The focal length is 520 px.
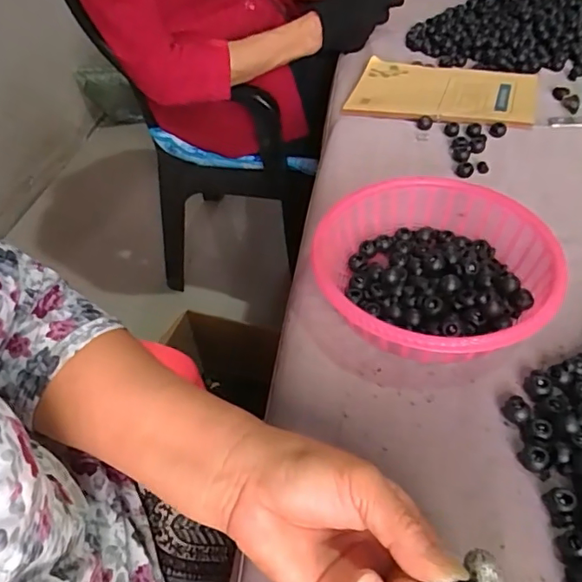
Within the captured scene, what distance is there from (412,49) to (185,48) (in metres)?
0.33

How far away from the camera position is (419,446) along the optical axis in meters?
0.34

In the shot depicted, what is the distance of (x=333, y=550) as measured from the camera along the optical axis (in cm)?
26.6

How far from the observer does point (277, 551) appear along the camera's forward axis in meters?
0.25

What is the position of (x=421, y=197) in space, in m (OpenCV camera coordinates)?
(0.108, -0.078, 0.450)

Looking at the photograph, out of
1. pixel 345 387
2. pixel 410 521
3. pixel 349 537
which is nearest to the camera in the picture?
pixel 410 521

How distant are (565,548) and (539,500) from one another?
0.03m

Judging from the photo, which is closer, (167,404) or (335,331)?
(167,404)

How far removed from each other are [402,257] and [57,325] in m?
0.27

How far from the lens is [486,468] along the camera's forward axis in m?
0.33

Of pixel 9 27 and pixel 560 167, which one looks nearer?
pixel 560 167

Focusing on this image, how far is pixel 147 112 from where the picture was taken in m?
0.94

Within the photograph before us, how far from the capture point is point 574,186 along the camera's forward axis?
51.1cm

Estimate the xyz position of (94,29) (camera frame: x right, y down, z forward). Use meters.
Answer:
(-0.284, -0.375, 0.742)

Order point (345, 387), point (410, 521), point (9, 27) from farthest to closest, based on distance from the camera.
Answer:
point (9, 27), point (345, 387), point (410, 521)

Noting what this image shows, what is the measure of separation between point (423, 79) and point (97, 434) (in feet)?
1.98

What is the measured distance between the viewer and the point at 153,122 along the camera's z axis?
0.94 metres

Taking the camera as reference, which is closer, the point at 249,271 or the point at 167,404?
the point at 167,404

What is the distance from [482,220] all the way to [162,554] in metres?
0.36

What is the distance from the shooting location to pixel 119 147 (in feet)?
5.99

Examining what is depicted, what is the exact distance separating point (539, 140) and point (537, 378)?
31.9cm

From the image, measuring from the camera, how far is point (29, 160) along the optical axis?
1.44m

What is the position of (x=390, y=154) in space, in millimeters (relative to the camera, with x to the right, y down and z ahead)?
(105, -145, 569)
